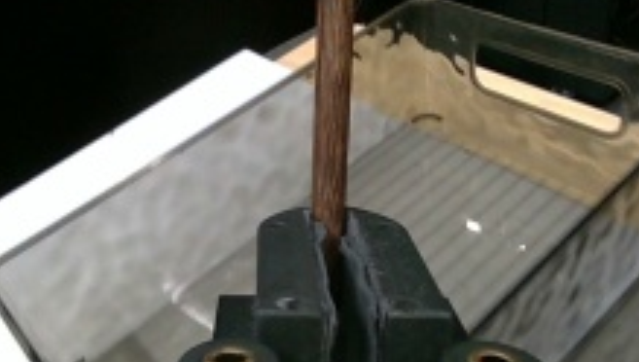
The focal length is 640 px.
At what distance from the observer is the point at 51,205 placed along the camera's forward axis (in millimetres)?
381

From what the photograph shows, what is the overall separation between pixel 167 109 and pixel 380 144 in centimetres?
15.8

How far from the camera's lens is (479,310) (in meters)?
0.277

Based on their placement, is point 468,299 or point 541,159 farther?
point 541,159

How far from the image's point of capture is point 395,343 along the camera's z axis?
7.4 centimetres

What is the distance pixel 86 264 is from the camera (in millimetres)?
266

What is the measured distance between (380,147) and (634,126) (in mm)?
129

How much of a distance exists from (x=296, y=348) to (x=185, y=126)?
35.8 cm

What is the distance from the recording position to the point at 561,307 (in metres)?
0.232

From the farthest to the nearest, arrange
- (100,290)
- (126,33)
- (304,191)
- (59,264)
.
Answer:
1. (126,33)
2. (304,191)
3. (100,290)
4. (59,264)

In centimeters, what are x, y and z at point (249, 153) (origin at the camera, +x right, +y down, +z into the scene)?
(-3.5, -1.3, 30.8)

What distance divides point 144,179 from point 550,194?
19.6 centimetres

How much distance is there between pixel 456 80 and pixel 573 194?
8.8 cm

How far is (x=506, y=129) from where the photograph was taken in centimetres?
34.7

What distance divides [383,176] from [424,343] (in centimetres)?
27.9

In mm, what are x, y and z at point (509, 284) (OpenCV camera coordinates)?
(83, 46, 285)

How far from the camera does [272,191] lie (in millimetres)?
330

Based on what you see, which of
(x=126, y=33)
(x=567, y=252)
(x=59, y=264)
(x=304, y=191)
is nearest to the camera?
(x=567, y=252)

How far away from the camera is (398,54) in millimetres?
354

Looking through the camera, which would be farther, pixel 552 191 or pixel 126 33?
pixel 126 33

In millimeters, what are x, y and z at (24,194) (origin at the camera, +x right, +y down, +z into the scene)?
(-190, 8, 393)

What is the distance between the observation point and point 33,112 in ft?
2.444

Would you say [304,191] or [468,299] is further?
[304,191]
